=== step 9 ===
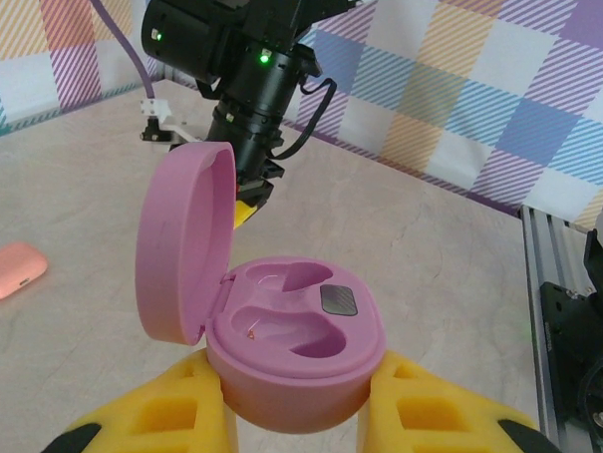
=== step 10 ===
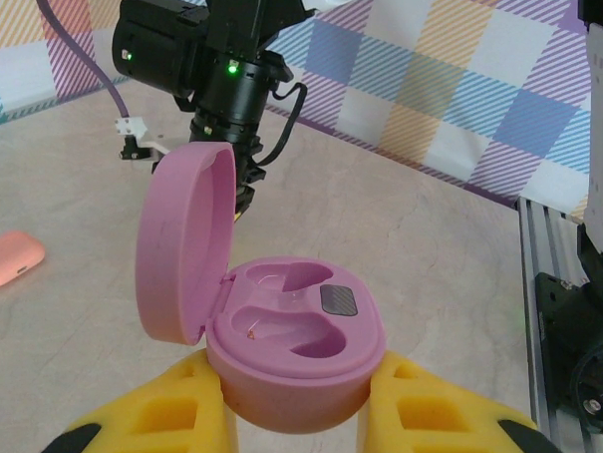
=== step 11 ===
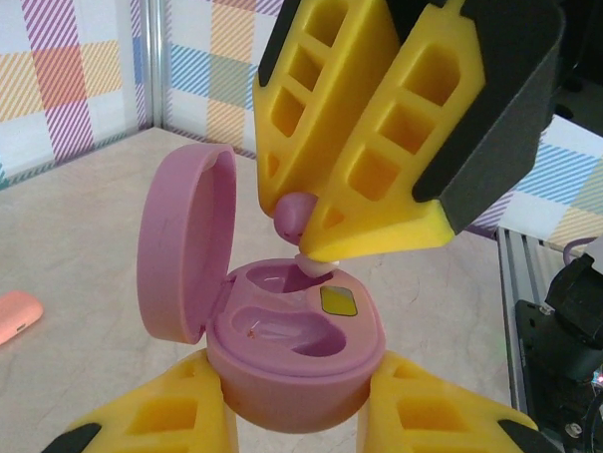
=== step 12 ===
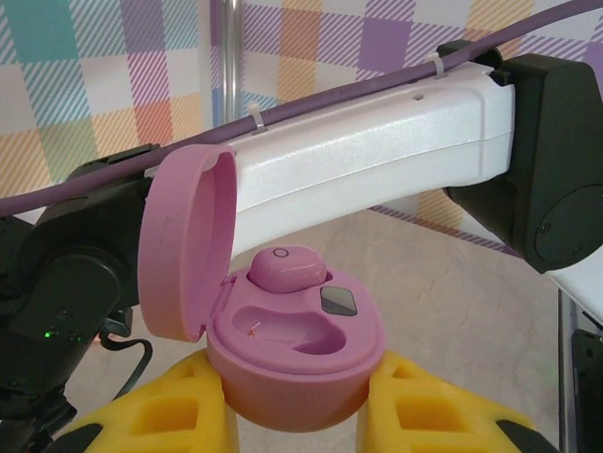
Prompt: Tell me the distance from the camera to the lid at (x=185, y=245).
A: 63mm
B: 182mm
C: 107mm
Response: A

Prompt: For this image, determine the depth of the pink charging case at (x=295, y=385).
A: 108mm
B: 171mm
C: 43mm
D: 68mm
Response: D

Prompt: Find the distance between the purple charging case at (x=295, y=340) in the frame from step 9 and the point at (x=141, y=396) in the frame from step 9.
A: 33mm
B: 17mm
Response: A

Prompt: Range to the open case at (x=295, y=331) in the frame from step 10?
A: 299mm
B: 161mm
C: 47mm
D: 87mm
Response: D

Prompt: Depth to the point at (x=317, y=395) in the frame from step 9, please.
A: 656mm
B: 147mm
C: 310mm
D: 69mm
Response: D

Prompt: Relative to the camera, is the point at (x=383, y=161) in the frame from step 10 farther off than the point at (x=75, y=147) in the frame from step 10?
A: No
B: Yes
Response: B

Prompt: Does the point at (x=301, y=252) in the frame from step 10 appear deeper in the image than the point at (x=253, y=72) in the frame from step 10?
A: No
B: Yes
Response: B

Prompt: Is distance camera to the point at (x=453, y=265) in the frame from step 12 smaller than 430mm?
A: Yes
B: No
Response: B

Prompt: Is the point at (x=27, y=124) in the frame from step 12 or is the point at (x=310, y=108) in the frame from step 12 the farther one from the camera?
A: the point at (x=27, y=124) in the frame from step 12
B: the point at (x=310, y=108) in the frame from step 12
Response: A

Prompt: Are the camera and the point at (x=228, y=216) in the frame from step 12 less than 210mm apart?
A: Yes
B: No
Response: A

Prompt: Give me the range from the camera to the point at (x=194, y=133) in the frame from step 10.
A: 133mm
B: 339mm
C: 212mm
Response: B

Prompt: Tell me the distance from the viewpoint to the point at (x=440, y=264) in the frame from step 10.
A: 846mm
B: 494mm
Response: B

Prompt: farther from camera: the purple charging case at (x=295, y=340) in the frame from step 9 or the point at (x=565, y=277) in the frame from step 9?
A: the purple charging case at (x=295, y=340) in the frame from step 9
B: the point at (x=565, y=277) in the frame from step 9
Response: B

